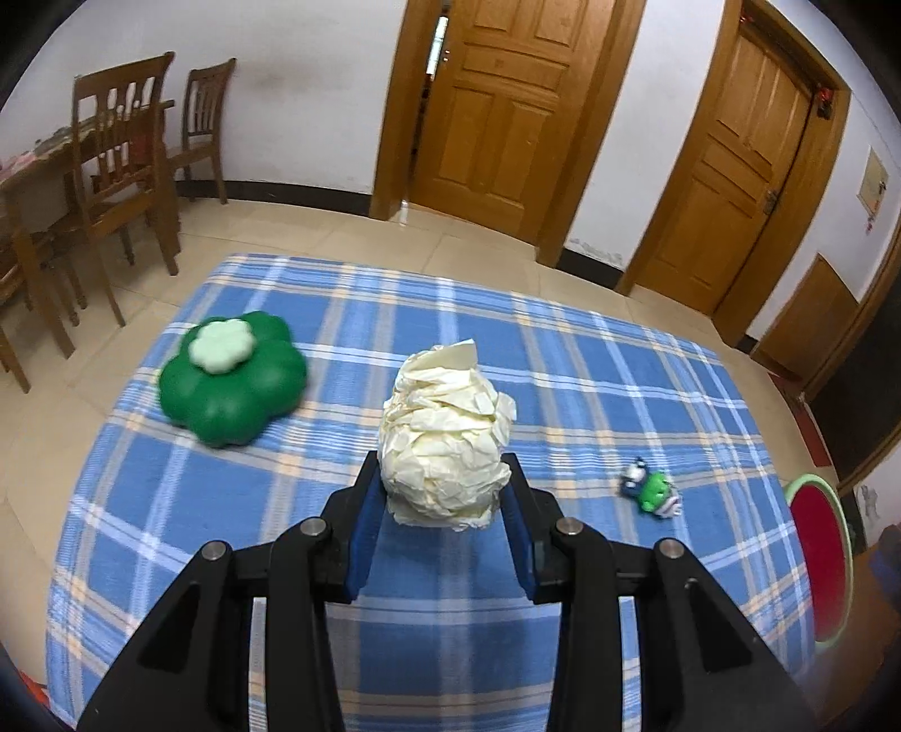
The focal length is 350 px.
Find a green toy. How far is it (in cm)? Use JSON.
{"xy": [236, 374], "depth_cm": 15.9}
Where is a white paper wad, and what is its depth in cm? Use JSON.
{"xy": [445, 420], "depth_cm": 9.8}
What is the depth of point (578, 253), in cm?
155.9
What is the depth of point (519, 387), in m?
0.232
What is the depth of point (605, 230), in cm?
144.6
